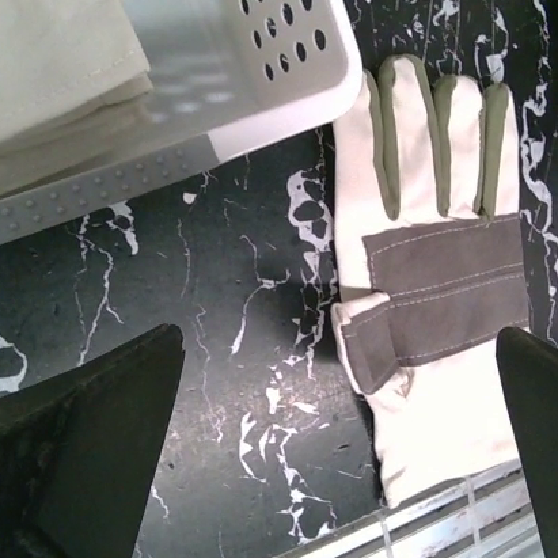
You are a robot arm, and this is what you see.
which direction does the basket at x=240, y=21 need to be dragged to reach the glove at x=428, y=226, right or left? right
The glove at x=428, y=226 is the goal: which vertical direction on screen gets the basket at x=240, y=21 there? down
